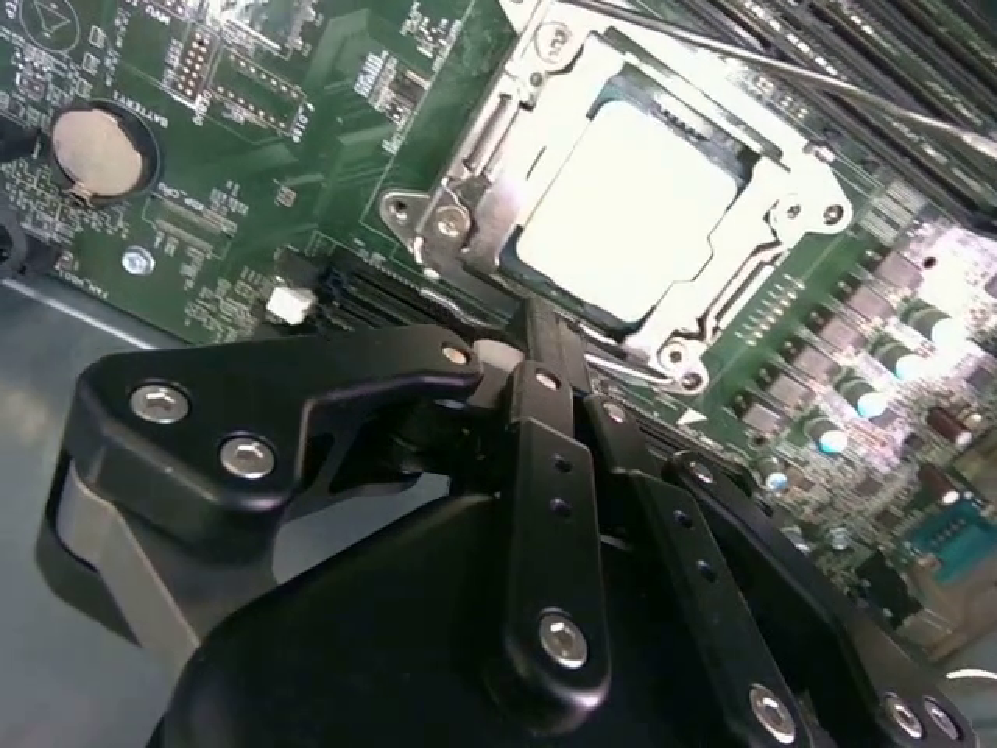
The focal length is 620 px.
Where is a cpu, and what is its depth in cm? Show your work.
Position in the image: (623, 204)
Edges: (571, 294), (683, 138)
Apparent size = √((683 - 571)² + (294 - 138)²) = 192 px
Actual size ≈ 4.5 cm
Distance = focal length · actual size / apparent size = 620 · 4.5 / 192 = 14.5 cm
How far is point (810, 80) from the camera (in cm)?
14.1
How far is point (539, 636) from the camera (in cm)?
6.2
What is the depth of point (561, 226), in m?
0.15
